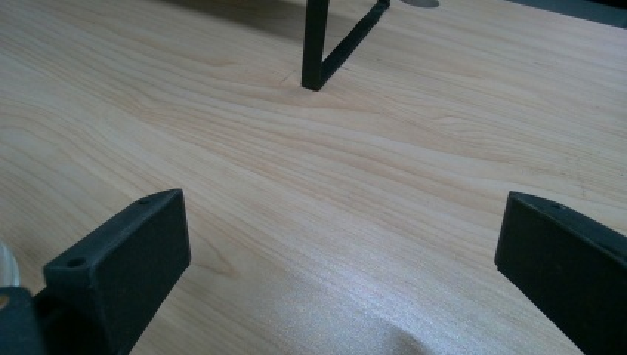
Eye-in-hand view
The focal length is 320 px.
Need to know if point <407, 142> is further from the camera than point <235, 215>. Yes
Along the viewing direction, how far away is point <258, 116>, in mm? Roughly 141 millimetres.
How far does point <311, 173> lie from the point of view of this shot, in mm? Its depth is about 120 millimetres.
How far does point <607, 201> lie from the point of view of this shot, in mm? Somewhere near 125 millimetres.
Depth to point <506, 126>, please. In mm, please. I'd estimate 154 millimetres.
How far is it from point <235, 215> over to point <607, 201>, in mm? approx 141 millimetres
So how far away from us is point <352, 127> in this picture, in mm? Looks like 141 millimetres.
